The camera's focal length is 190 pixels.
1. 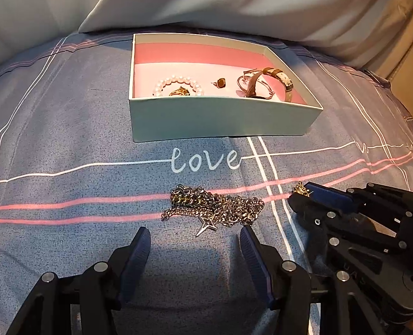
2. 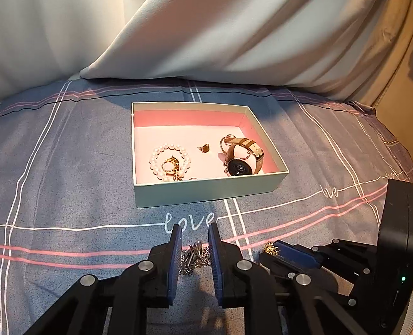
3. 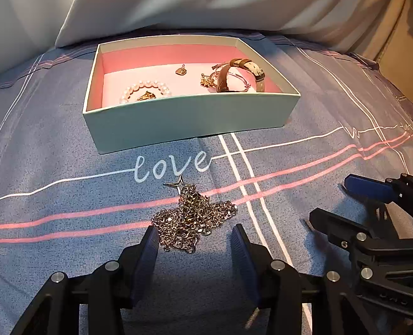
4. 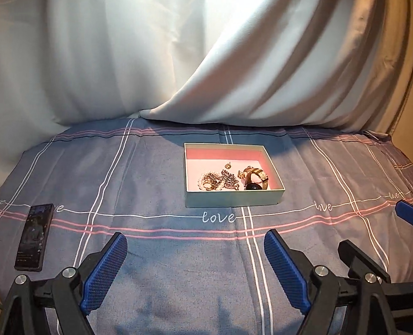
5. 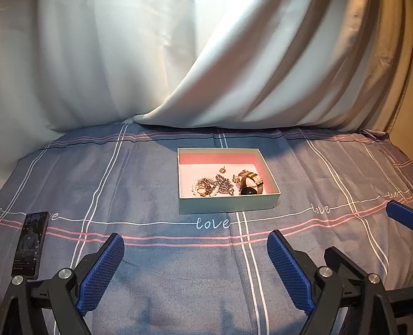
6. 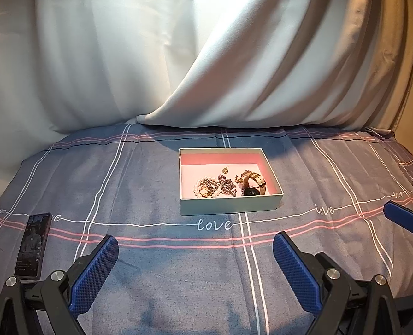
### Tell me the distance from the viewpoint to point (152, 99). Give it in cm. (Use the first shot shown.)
12.9 cm

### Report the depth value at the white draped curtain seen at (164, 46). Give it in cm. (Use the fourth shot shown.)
42.7 cm

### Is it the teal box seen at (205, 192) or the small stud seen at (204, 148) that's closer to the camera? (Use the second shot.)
the teal box

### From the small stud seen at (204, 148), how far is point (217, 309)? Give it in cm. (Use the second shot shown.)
22.2 cm

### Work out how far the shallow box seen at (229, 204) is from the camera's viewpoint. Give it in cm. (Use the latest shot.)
35.1 cm

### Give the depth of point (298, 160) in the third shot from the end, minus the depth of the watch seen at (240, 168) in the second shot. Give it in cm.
22.2 cm

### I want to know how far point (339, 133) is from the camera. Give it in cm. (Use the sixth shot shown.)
62.7 cm

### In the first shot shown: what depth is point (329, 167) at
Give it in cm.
19.5 cm

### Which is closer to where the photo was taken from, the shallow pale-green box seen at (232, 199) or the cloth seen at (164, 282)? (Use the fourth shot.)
the cloth

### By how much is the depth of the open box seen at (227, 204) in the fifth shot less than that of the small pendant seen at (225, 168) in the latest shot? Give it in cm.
10.8 cm

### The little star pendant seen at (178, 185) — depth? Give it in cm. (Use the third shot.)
14.7 cm

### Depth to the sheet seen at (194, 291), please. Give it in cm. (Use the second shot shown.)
16.5 cm

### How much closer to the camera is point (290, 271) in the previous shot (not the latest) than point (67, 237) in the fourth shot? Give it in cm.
20.0 cm

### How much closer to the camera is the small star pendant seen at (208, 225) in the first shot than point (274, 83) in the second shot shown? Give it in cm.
34.3 cm

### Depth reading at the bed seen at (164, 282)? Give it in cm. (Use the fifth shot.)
24.9 cm

